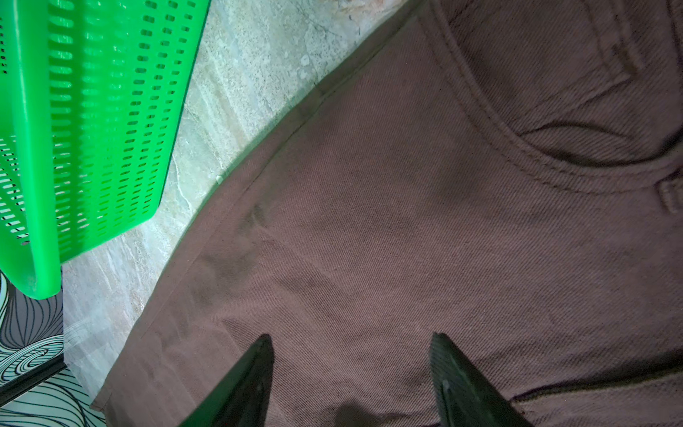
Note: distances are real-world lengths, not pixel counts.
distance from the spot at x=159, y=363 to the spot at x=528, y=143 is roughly 518 mm
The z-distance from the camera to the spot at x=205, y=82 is 189 mm.
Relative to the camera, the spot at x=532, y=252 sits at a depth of 124 mm.
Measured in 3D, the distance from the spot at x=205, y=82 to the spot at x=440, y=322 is 240 mm.
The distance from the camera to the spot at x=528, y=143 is 110 mm.
